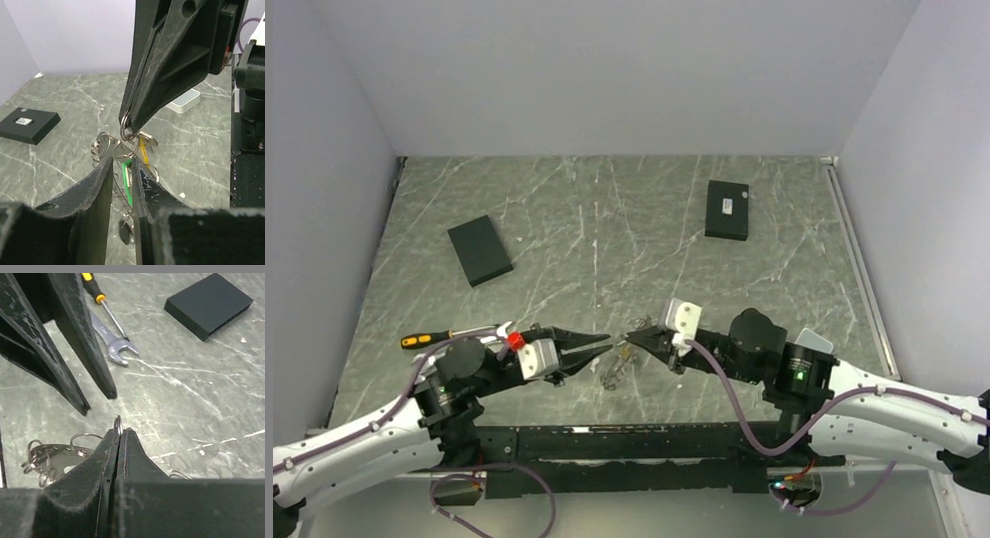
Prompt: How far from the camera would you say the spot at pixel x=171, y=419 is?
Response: The camera is 0.456 metres from the spot at pixel x=171, y=419.

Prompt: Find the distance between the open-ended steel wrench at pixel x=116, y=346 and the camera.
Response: The depth is 0.500 metres.

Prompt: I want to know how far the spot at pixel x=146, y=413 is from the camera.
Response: The camera is 0.452 metres from the spot at pixel x=146, y=413.

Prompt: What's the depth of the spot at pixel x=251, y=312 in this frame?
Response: Close to 0.632 metres.

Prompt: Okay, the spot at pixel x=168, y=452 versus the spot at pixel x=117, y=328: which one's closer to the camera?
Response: The spot at pixel x=168, y=452 is in front.

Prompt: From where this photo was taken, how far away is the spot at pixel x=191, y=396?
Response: That's 0.485 metres.

